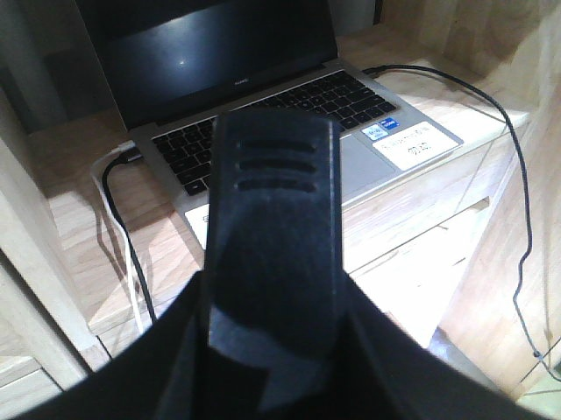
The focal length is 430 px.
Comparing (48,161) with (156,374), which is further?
(48,161)

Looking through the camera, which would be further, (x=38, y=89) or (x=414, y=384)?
(x=38, y=89)

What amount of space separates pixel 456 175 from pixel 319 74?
22.2 centimetres

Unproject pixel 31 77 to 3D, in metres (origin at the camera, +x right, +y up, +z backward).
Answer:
(-0.310, 0.150, -0.573)

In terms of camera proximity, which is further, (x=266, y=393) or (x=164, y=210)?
(x=164, y=210)

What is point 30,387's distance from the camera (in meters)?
0.352

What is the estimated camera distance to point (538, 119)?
0.561m

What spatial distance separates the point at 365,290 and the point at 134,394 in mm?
573

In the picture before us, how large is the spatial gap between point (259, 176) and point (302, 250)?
20mm

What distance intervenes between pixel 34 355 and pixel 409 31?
658 mm

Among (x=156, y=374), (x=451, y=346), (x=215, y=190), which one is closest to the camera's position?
(x=156, y=374)

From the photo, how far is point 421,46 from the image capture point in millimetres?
667

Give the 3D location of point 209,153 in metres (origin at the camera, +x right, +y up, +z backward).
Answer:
(-0.066, 0.042, -0.484)

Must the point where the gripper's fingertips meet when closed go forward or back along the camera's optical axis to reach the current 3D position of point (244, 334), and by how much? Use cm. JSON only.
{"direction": "back", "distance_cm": 2.9}

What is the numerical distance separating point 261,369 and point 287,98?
19.37 inches

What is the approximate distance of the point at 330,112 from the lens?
53.2 cm

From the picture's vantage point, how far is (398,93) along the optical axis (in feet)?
1.898

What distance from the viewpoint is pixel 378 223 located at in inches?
19.61

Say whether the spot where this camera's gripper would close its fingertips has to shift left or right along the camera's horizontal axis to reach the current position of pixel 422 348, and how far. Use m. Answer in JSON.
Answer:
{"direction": "right", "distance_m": 0.031}

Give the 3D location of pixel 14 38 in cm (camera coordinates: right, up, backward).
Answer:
(-31.1, 18.7, -53.4)

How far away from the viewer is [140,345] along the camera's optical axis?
80 mm

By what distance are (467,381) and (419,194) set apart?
1.504 feet

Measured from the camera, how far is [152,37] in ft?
1.635

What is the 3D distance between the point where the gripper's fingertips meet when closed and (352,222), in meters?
0.355

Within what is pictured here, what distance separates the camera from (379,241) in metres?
0.533

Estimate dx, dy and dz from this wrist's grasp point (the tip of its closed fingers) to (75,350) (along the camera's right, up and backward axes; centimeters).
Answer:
(-16.4, -10.6, -25.1)

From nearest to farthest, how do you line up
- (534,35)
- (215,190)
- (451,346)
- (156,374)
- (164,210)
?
(156,374) < (215,190) < (164,210) < (534,35) < (451,346)
